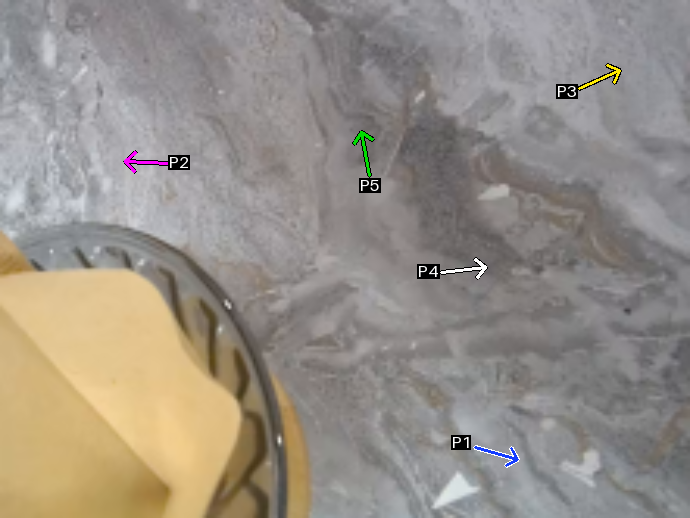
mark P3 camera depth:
326 millimeters
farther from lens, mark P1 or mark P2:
mark P2
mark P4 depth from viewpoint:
301 millimeters
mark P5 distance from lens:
329 millimeters
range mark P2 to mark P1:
257 millimeters
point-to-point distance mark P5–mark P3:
112 millimeters
